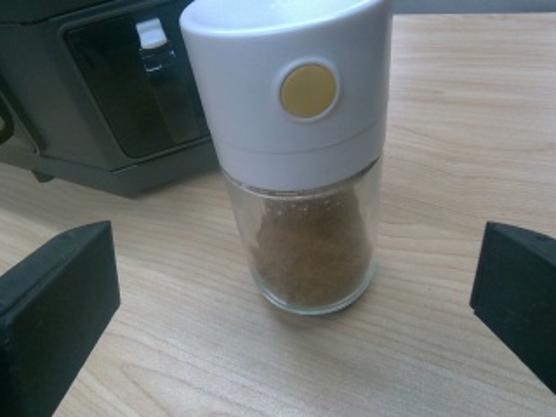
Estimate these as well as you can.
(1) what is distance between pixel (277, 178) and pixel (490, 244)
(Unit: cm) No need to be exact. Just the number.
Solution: 6
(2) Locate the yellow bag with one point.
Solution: No yellow bag in view.
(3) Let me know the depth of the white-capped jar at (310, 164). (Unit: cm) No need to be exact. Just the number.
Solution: 11
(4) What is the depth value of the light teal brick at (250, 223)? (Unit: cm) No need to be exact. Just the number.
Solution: Light teal brick not visible.
